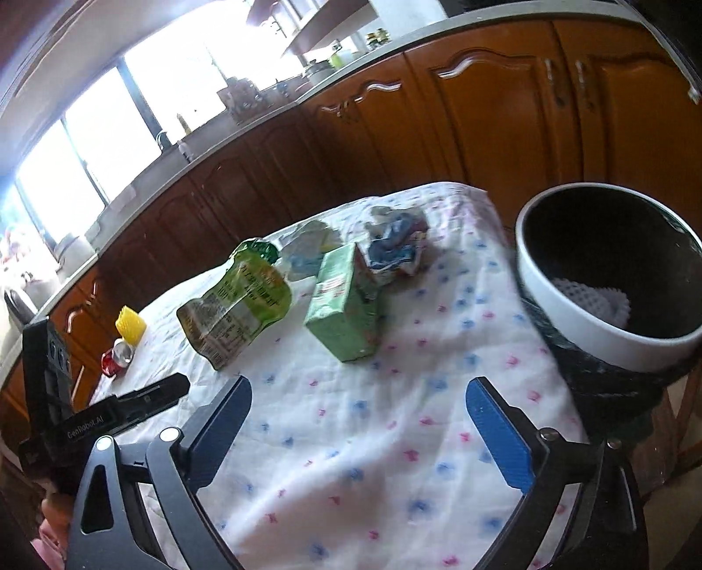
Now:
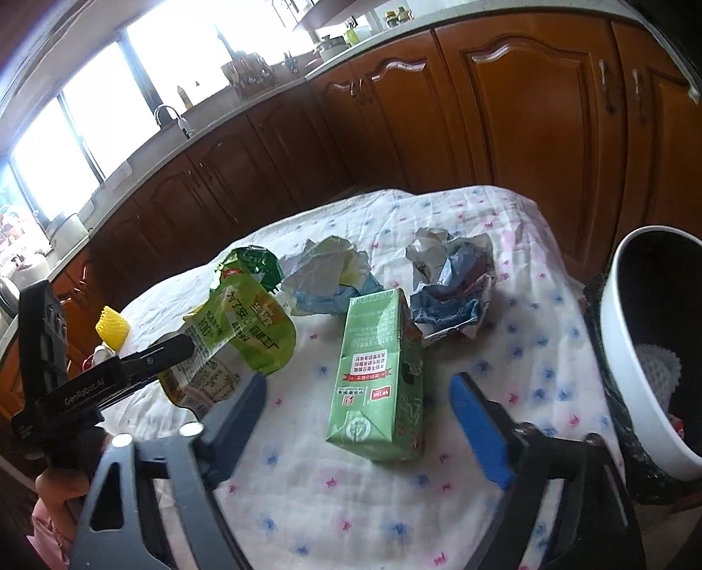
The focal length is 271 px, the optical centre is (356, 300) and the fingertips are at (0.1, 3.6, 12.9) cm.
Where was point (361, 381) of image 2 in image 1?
[328, 291]
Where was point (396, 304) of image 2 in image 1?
[352, 250]
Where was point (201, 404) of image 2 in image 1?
[217, 353]
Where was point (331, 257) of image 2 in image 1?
[314, 233]
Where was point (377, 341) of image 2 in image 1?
[340, 271]
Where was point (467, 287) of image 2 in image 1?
[405, 241]
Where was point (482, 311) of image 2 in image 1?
[416, 254]
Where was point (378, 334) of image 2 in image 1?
[340, 267]
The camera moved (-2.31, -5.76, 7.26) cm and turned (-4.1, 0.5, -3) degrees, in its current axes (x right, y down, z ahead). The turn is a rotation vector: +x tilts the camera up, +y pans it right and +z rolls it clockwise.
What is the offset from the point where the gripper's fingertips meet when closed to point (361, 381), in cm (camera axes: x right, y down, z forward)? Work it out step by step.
Same point in image 1: (328, 291)
Lens distortion: small
Corrected for the turn = (328, 291) rotated by (4.1, -0.5, 3) degrees = (326, 270)
Shift in y = 270 - 381 = -111 px
Pixels from centre = 270 - 300 = -30 px
Depth = (focal length * move down - pixels from centre * move ahead) / shift = (271 * (-5.76) - (-30) * 7.26) / (-111) = (-1560.96 - (-217.8)) / (-111) = -1343.16 / (-111) = 12.1 cm
Right of the camera = (x - centre x) * depth / focal length = (361 - 356) * 12.1 / 271 = 0.2 cm
Down from the camera = (y - centre y) * depth / focal length = (381 - 300) * 12.1 / 271 = 3.6 cm
From the fingertips = (right, down, depth) - fingertips = (0.2, 3.6, 12.1) - (0.1, 3.6, 12.9) = (0.1, 0.0, -0.8) cm
Between the fingers? yes
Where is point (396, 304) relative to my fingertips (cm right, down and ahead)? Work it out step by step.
Same point in image 1: (352, 250)
Lens distortion: small
Corrected for the turn = (352, 250) rotated by (4.1, -0.5, 3) degrees = (353, 229)
Shift in y = 229 - 304 = -75 px
Pixels from centre = 229 - 300 = -71 px
Depth = (focal length * move down - pixels from centre * move ahead) / shift = (271 * (-5.76) - (-71) * 7.26) / (-75) = (-1560.96 - (-515.46)) / (-75) = -1045.5 / (-75) = 13.9 cm
Right of the camera = (x - centre x) * depth / focal length = (396 - 356) * 13.9 / 271 = 2.1 cm
Down from the camera = (y - centre y) * depth / focal length = (304 - 300) * 13.9 / 271 = 0.2 cm
From the fingertips = (right, down, depth) - fingertips = (2.1, 0.2, 13.9) - (0.1, 3.6, 12.9) = (2.0, -3.4, 1.0) cm
Between the fingers? no
